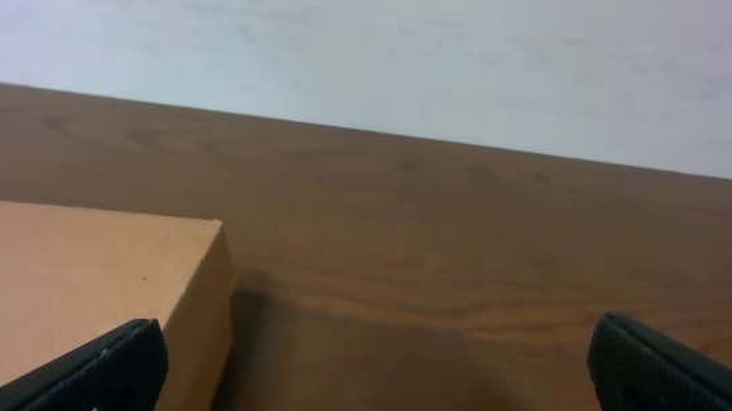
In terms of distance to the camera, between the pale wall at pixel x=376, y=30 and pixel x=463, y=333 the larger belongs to the pale wall at pixel x=376, y=30.
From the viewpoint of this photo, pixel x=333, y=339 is 31 centimeters away.
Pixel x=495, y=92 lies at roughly 56 centimeters from the camera.
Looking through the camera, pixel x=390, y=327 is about 32 centimeters away.
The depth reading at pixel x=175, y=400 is 19 centimeters.
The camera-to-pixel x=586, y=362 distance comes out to 31 centimeters.
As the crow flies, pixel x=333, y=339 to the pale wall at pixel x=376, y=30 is 39 centimeters.
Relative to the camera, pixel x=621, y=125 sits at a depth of 57 centimeters.
